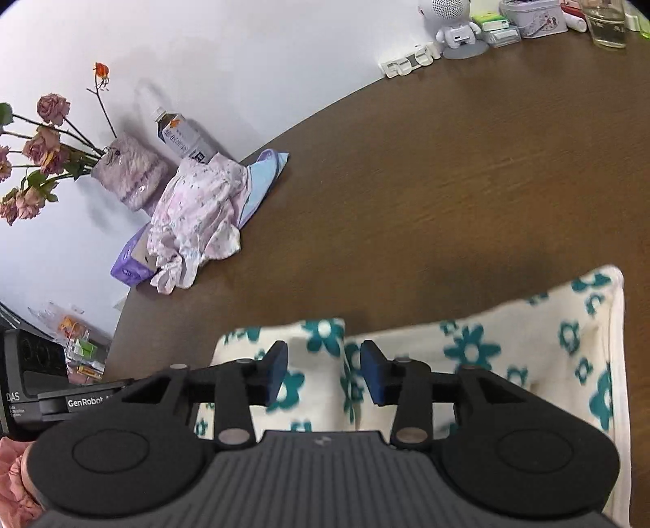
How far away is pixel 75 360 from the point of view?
51.50 inches

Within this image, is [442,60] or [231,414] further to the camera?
[442,60]

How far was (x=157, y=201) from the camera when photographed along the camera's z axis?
57.3 centimetres

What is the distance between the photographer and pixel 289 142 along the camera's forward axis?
0.480 meters

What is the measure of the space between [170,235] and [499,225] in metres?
0.459

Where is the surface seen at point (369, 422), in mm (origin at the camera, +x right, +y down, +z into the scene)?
(26, 84, 157)

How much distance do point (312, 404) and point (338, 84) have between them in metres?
0.527

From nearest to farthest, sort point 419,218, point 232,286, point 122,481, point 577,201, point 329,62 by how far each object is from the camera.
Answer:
point 122,481 → point 577,201 → point 419,218 → point 232,286 → point 329,62

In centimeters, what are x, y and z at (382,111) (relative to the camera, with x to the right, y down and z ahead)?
(7.7, -21.7, 36.0)

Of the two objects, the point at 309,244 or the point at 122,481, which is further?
the point at 309,244

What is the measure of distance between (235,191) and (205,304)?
17.4 centimetres

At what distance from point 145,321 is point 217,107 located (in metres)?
0.431

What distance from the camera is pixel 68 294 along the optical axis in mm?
1175

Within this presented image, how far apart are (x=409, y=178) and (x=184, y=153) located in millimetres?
452

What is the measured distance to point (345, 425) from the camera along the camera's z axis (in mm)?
145

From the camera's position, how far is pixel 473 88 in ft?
0.913

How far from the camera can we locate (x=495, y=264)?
17.5cm

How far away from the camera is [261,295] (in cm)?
30.3

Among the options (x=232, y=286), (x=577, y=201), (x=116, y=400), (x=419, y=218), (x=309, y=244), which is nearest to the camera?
(x=116, y=400)

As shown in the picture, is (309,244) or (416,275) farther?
(309,244)

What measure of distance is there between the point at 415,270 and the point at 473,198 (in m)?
0.076

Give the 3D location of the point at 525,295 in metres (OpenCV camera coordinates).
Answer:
(0.120, 0.012, 0.153)

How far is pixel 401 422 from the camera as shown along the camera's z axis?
6.2 cm
